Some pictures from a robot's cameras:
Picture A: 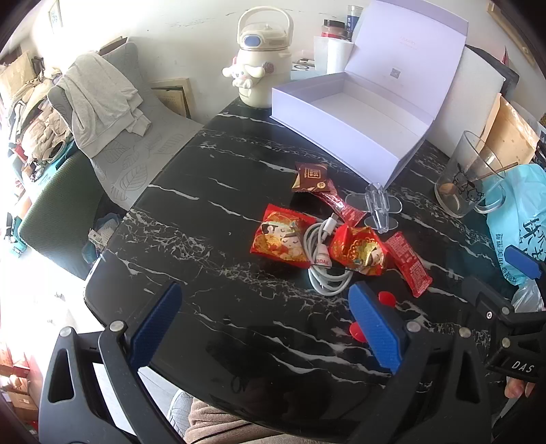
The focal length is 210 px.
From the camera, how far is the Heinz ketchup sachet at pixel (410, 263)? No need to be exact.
18 cm
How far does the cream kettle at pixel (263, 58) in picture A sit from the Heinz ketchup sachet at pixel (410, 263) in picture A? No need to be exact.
34 cm
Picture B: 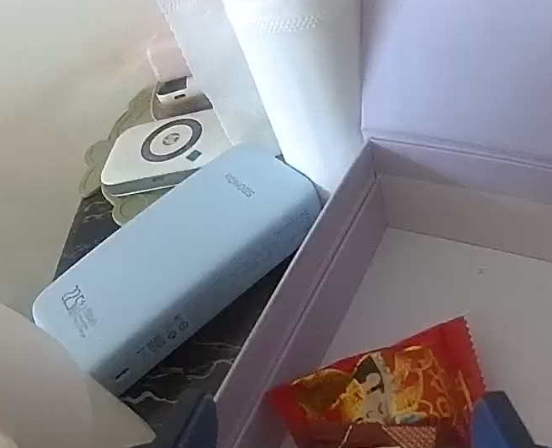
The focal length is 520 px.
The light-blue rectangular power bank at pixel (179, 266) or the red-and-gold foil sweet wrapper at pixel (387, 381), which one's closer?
The red-and-gold foil sweet wrapper
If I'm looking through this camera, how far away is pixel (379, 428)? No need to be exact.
16 cm
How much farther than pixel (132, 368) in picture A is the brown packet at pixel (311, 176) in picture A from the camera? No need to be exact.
19 cm
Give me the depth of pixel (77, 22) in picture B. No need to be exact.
37 cm
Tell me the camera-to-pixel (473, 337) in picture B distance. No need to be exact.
20 cm
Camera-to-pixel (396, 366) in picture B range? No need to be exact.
17 cm
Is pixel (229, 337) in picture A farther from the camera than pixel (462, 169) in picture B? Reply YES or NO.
NO
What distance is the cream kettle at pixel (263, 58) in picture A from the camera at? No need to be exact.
25 cm
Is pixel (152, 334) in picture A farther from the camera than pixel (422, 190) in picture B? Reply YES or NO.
NO
